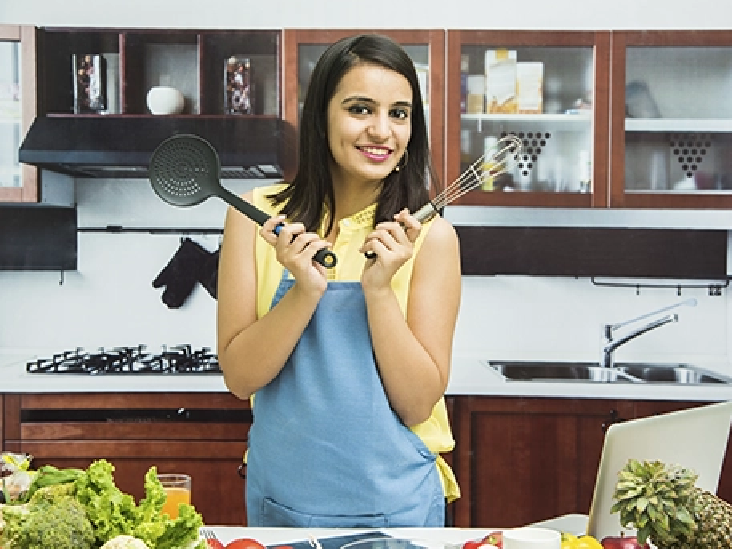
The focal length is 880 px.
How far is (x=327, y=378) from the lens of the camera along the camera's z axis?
4.74 ft

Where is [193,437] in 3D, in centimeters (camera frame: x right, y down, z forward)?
(-48, 45, 243)

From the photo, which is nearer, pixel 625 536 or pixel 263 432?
pixel 625 536

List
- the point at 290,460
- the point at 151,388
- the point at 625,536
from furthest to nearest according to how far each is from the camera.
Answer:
1. the point at 151,388
2. the point at 290,460
3. the point at 625,536

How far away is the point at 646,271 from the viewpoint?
9.21ft

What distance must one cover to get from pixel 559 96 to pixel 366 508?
1620 mm

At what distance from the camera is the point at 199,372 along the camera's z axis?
8.23ft

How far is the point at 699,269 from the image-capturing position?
2816 millimetres

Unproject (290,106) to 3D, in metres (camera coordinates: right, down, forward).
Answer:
(-0.22, -0.49, 2.58)

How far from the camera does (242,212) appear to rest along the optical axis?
4.67ft

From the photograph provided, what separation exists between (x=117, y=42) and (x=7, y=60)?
13.0 inches

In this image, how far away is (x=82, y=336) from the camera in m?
2.75

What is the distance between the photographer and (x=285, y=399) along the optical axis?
1.45m

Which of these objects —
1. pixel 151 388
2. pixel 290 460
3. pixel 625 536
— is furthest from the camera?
pixel 151 388

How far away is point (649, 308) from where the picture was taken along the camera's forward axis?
2830 mm

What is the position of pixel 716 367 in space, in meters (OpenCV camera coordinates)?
(1.09, 0.29, 2.78)

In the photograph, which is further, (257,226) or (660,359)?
(660,359)

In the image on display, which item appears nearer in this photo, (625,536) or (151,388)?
(625,536)

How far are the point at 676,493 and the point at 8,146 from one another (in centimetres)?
228

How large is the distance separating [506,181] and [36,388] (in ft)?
4.83

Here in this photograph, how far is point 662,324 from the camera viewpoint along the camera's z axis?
8.93ft

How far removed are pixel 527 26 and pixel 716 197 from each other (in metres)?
0.75

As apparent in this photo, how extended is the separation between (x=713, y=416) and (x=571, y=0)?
72.2 inches
